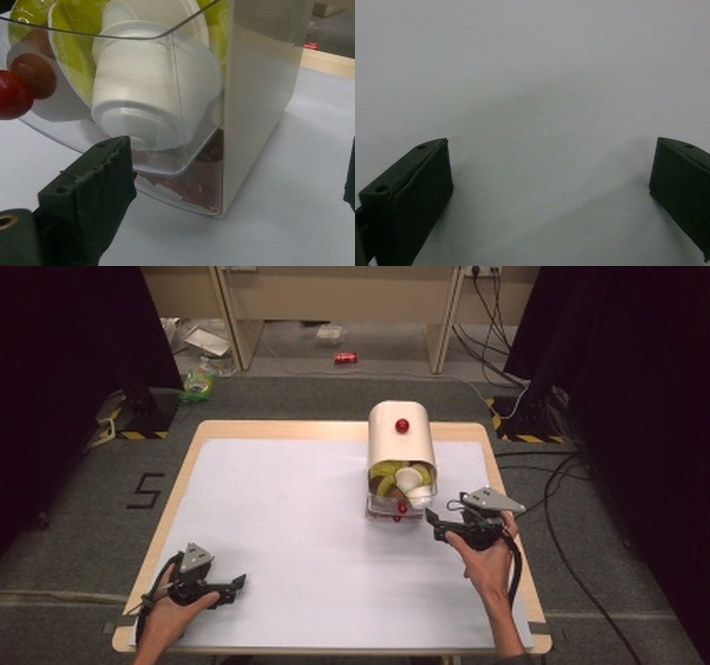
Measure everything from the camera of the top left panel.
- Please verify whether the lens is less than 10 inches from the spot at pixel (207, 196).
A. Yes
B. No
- A.
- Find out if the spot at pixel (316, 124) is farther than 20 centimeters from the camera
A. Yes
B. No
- A.
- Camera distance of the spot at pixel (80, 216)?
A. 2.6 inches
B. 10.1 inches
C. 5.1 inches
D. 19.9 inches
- A.
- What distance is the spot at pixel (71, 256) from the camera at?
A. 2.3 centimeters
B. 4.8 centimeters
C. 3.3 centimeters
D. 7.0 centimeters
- D.
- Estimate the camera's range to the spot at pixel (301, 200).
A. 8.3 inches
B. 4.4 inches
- A.
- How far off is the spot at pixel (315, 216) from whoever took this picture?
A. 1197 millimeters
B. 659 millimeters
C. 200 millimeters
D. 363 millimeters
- C.
